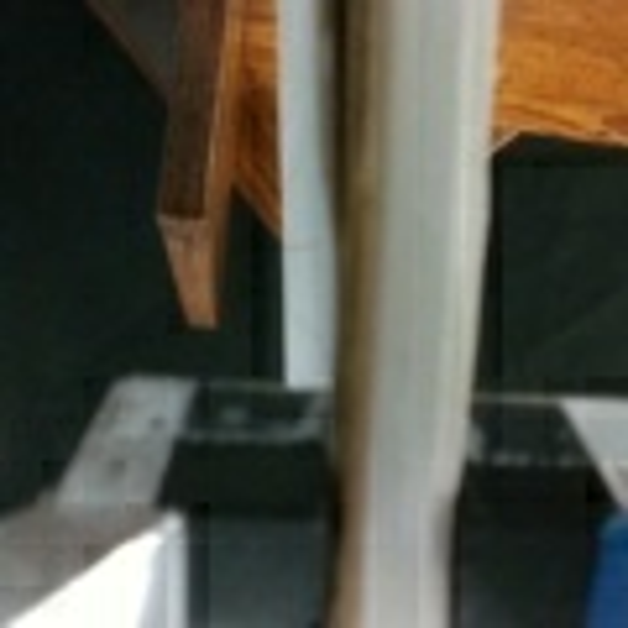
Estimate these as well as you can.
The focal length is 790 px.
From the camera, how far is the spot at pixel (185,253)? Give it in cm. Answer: 24.1 centimetres
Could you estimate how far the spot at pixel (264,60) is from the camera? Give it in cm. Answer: 35.0 centimetres
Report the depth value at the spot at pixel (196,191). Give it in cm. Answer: 21.9 centimetres
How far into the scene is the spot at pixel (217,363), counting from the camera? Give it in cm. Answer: 64.1 centimetres
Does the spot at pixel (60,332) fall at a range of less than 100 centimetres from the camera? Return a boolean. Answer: true
